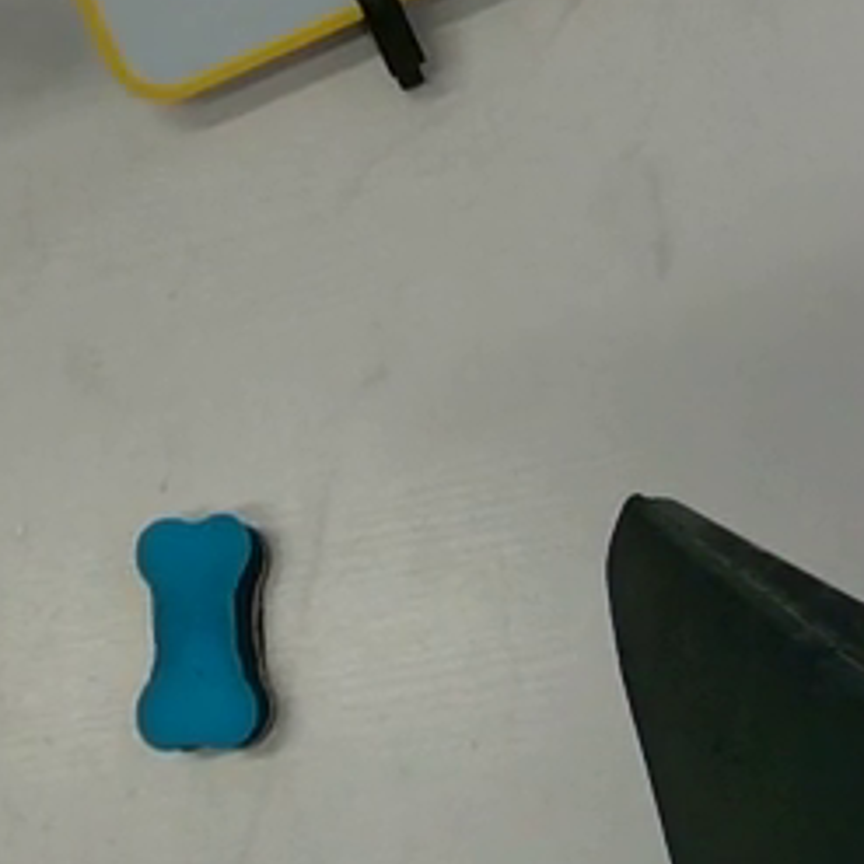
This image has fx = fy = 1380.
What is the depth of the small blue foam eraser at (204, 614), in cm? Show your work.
Physical size ≈ 7.1 cm
Opposite edges: (204, 519), (204, 750)
Size in the image = 750 − 519 = 231 px
Depth = focal length × physical size ÷ size in the image = 1380 × 7.1 ÷ 231 = 42.4 cm
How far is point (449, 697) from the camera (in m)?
0.421
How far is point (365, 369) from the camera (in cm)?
46.0
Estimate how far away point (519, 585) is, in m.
0.425
